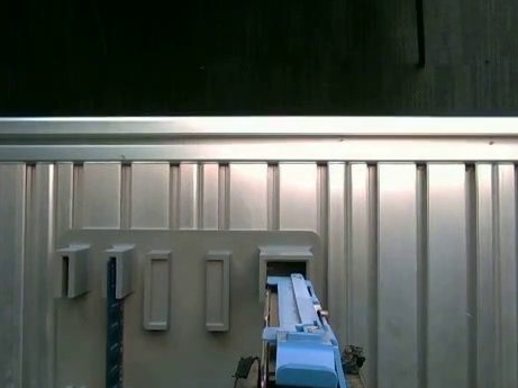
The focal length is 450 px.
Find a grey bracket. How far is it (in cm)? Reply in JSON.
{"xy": [217, 259], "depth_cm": 33.8}
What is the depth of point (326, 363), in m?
0.129
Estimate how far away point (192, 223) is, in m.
0.354
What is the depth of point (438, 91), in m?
1.115
